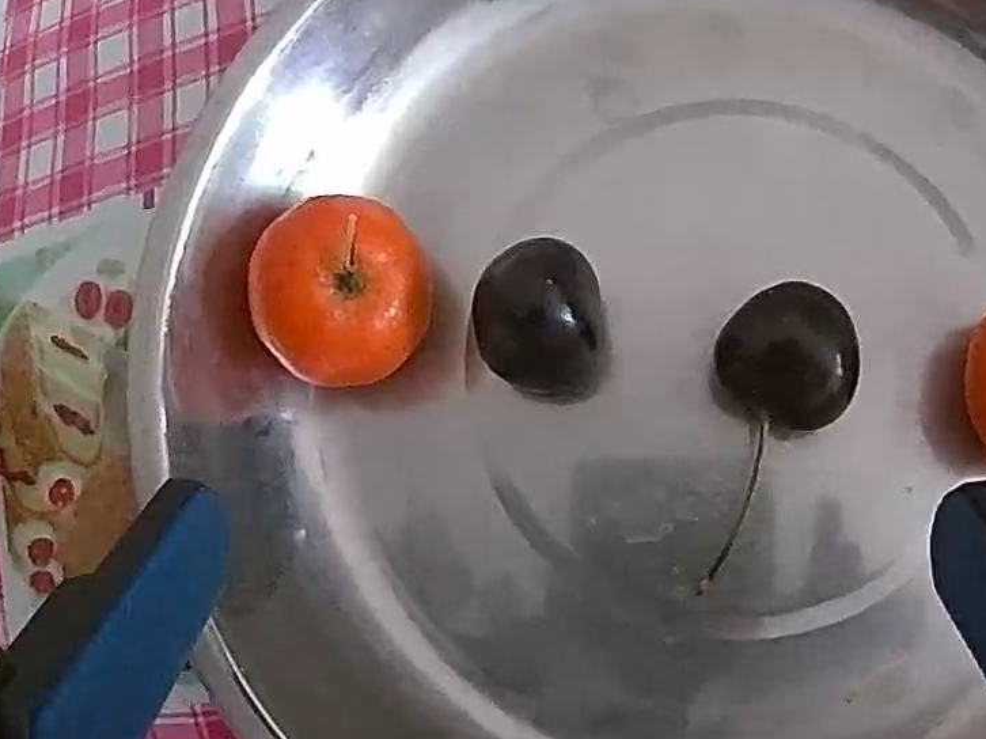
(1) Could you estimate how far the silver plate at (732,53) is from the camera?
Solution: about 19 cm
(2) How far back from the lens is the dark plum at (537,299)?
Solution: about 15 cm
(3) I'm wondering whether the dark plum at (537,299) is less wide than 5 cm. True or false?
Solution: true
